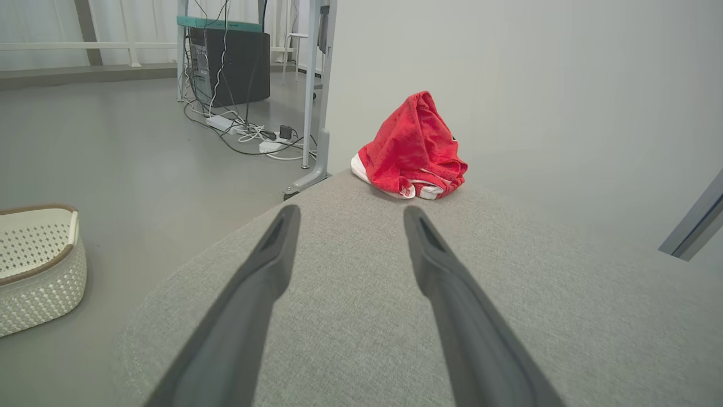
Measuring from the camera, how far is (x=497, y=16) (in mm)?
615

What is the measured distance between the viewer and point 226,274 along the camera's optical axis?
0.252 meters

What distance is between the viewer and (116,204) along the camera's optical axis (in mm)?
914

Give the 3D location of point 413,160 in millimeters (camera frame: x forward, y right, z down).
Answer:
(394, 75, -50)

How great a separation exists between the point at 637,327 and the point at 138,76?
325.3 cm

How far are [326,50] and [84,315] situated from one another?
946 millimetres

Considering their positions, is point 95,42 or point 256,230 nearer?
point 256,230

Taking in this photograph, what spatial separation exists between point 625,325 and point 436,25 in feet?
2.336

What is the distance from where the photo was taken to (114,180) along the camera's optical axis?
3.388 feet

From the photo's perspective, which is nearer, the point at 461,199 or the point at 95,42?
the point at 461,199

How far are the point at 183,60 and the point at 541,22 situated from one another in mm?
1999

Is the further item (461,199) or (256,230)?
(461,199)

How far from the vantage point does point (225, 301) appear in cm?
6.6

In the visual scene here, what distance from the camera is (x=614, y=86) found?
0.549 m

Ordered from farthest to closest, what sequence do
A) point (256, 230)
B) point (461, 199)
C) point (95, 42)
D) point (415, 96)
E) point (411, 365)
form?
point (95, 42) → point (461, 199) → point (415, 96) → point (256, 230) → point (411, 365)

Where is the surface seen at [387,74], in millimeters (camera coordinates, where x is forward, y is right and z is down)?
(807, 79, -354)

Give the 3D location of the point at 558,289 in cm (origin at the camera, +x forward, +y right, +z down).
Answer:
(26.8, 19.5, 9.3)

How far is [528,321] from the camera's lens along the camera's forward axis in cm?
23.3

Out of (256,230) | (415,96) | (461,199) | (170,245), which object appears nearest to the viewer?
(256,230)

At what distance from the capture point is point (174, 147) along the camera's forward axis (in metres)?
1.310

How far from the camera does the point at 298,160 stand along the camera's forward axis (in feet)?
4.378

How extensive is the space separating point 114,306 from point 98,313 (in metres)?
0.032

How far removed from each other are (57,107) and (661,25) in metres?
2.782
